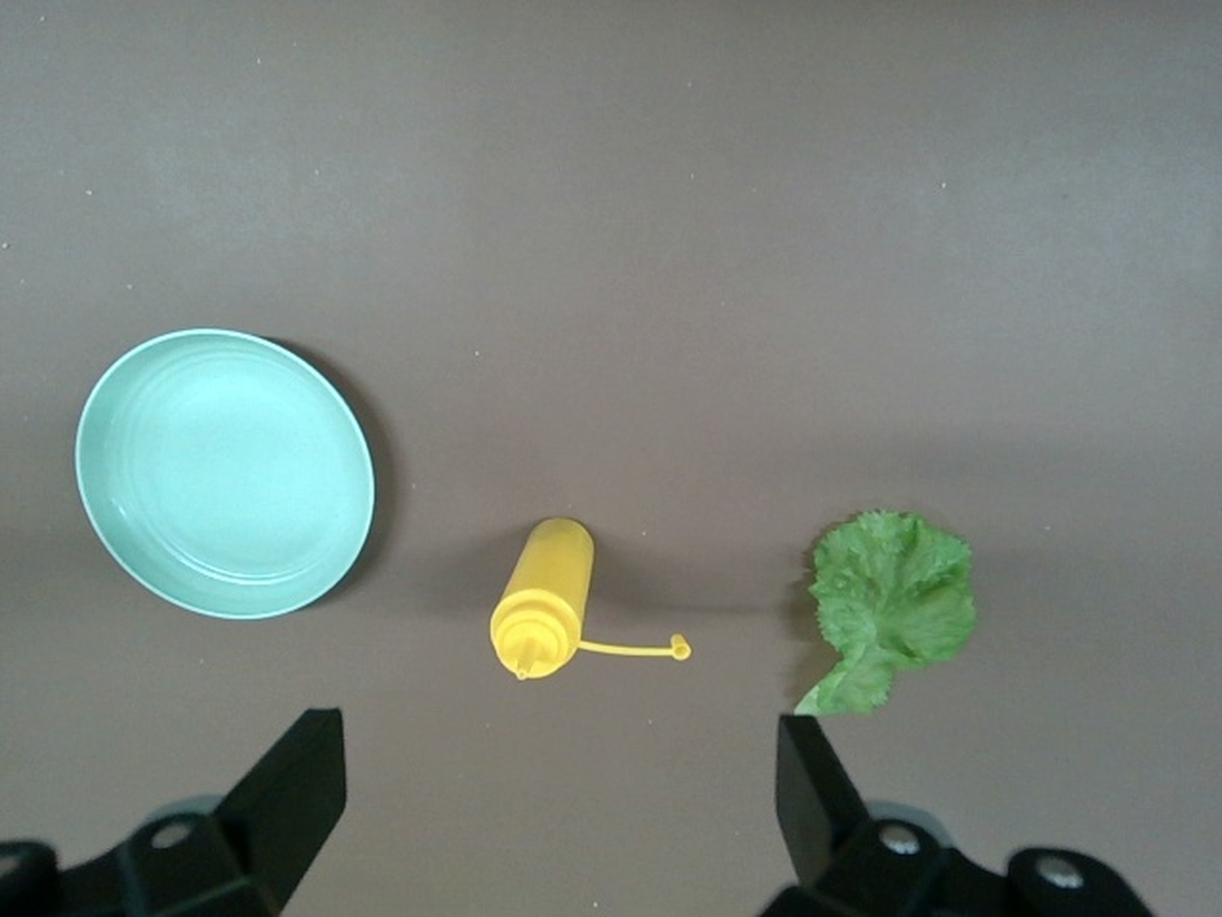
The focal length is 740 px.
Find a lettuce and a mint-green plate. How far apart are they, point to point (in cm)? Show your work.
Lettuce: pixel (898, 610), depth ≈ 51.5 cm
Mint-green plate: pixel (226, 469), depth ≈ 50.2 cm
Offset in the image plane ≈ 47.4 cm
Depth offset = 51.5 − 50.2 = 1.3 cm
Straight-line distance = √(offset in the image plane² + depth offset²) = √(47.4² + 1.3²) = 47.4 cm
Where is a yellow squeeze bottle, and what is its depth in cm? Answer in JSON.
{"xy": [541, 610], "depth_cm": 37.2}
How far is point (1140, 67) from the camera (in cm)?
44.6
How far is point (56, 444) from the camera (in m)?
0.51
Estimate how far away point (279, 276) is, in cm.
47.9
